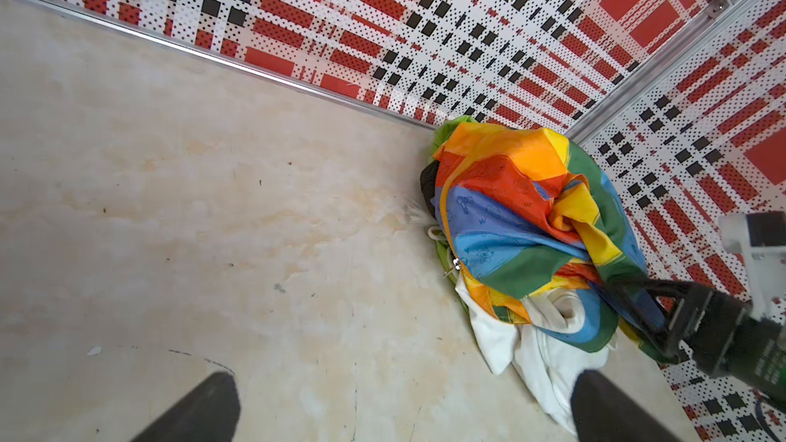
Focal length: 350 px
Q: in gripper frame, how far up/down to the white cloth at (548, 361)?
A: Shift 24.8 centimetres down.
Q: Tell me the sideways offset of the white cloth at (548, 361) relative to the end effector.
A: Around 16.8 centimetres to the right.
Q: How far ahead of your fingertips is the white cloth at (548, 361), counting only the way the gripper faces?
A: Around 21.0 centimetres forward.
